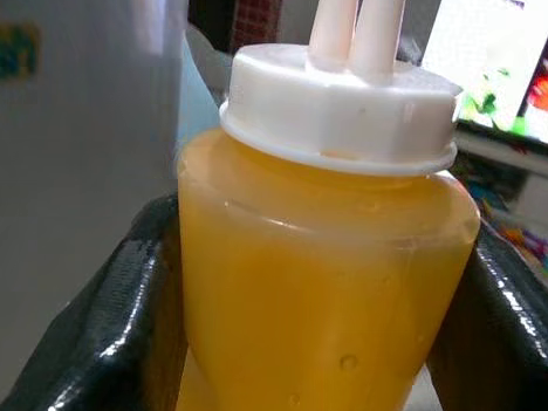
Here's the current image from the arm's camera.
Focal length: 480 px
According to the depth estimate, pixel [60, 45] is 38 cm from the camera.
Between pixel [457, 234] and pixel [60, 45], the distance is 40 cm.
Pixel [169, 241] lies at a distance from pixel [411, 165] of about 4 cm.
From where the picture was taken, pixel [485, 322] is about 7 cm away.
